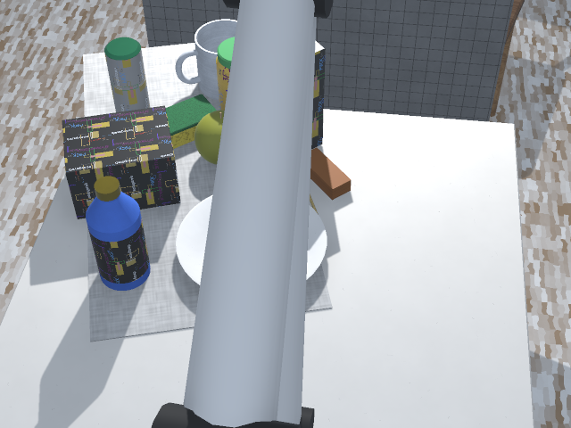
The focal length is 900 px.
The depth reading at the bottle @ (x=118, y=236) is 110 centimeters.
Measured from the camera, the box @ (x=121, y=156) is 121 centimeters away.
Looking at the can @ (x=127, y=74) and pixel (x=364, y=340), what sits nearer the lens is pixel (x=364, y=340).
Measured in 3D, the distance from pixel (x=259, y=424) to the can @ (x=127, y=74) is 97 centimeters.
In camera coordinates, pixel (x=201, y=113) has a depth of 136 centimeters.
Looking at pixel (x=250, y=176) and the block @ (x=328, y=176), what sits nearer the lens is pixel (x=250, y=176).
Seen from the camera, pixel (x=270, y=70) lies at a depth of 51 centimeters.
